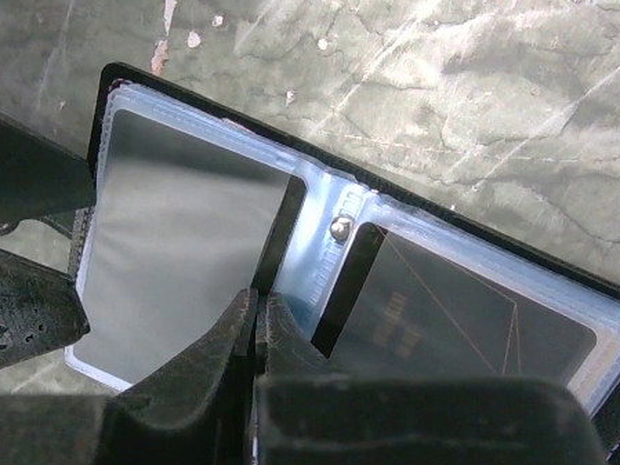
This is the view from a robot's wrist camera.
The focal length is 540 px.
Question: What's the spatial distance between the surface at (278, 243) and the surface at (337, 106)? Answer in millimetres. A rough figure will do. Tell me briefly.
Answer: About 37 millimetres.

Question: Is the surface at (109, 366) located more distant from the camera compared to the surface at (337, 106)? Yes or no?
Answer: Yes.

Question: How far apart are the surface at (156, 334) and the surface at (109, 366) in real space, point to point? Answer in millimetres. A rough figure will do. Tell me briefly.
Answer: 24 millimetres

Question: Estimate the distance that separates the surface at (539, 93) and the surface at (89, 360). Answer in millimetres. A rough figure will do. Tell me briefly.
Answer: Roughly 150 millimetres.

